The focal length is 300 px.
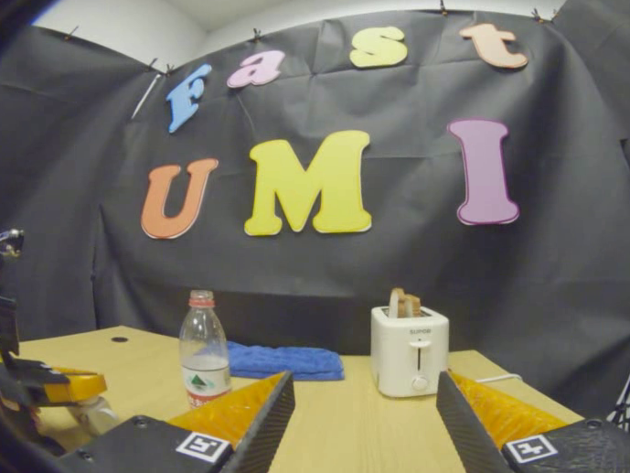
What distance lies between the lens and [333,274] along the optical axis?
0.723m

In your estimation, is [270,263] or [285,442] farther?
[270,263]

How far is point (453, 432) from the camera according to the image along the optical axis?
0.301 feet

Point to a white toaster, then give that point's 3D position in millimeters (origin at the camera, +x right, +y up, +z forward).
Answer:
(409, 351), at (146, -213, 424)

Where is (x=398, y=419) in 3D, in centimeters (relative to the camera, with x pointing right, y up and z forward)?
(11.2, -31.8, 35.4)

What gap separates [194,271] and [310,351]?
0.461 metres

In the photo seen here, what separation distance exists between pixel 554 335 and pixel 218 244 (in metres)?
0.947

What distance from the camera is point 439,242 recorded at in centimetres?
63.3

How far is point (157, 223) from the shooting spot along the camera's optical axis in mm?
987

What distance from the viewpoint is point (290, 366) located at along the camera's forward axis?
22.92 inches

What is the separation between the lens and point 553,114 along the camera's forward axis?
520 millimetres

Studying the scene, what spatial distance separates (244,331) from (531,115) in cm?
104.4

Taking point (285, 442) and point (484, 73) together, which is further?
point (484, 73)

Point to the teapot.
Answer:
(96,413)

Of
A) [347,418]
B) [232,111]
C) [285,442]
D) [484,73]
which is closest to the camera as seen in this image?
[285,442]

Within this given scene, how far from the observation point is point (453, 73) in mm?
693

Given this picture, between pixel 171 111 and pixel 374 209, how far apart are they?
1.132m

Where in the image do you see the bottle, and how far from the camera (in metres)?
(205, 351), 0.300 metres

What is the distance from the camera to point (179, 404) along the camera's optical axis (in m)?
0.390

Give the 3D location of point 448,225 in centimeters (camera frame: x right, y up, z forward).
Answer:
(30.4, 3.1, 62.4)
